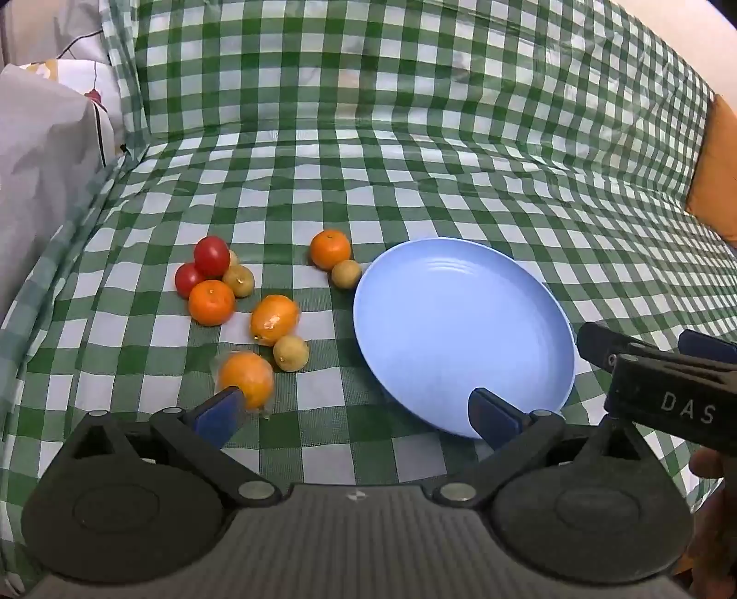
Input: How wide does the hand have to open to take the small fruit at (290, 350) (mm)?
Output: 26 millimeters
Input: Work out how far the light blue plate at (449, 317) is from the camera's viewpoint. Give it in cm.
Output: 29.9 centimeters
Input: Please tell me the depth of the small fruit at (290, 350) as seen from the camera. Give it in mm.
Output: 240 millimeters
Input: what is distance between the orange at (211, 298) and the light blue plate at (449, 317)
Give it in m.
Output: 0.203 meters
